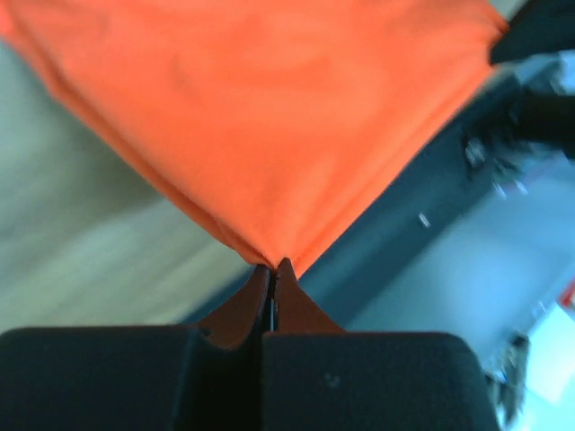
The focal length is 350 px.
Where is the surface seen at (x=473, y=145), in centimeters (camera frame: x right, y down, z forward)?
(20.5, -8.4, 39.0)

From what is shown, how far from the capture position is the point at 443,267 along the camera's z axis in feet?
1.454

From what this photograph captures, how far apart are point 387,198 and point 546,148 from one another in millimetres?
273

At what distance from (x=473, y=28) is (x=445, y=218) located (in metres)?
0.239

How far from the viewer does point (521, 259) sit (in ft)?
1.948

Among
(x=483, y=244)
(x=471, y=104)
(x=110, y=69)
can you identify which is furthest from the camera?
(x=483, y=244)

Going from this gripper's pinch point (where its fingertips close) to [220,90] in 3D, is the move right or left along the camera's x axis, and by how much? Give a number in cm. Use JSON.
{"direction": "left", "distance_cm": 2.9}

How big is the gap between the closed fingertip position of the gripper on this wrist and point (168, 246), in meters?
0.105

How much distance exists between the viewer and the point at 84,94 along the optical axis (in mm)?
158

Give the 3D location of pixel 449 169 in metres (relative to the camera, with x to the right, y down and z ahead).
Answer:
(0.174, -0.055, 0.380)

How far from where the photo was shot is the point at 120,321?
0.224 meters

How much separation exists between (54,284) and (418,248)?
0.341 metres

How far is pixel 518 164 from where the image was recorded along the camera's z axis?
0.469 metres

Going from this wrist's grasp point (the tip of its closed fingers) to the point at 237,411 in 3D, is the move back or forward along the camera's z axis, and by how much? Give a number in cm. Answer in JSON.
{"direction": "back", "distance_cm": 8.8}

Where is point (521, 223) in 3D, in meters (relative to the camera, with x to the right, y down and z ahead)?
(0.362, 0.005, 0.544)

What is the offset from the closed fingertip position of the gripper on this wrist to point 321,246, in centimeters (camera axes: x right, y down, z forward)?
(2.0, -0.7, 0.4)

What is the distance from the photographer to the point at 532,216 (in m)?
0.562

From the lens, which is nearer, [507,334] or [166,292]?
[166,292]

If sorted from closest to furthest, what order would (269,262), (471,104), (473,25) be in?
(269,262)
(473,25)
(471,104)

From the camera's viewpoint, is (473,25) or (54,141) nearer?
(54,141)

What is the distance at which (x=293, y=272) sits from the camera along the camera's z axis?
12.2 centimetres

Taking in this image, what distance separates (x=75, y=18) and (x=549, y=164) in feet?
2.050

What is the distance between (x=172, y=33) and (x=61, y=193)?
0.101 meters

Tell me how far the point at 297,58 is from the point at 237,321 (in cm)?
16.7

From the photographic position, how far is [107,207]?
19.8cm

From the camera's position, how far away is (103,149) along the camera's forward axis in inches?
7.39

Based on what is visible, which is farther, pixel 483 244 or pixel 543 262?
pixel 543 262
